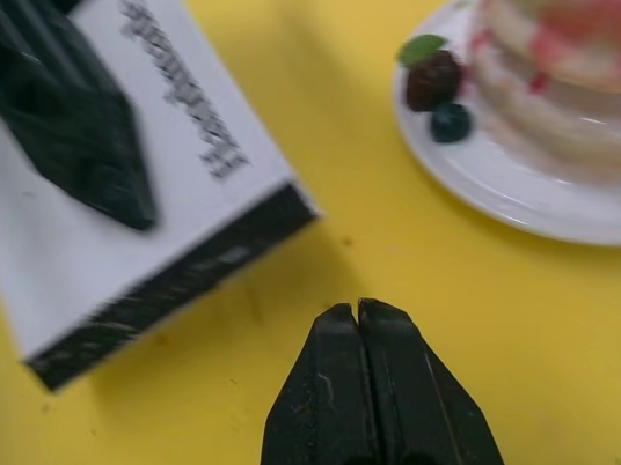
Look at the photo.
- Jaw opening for the black striking strip at column 284, row 213 (cm)?
= 1.0
- depth from camera for the black striking strip at column 284, row 213
I need it in cm.
= 10.4
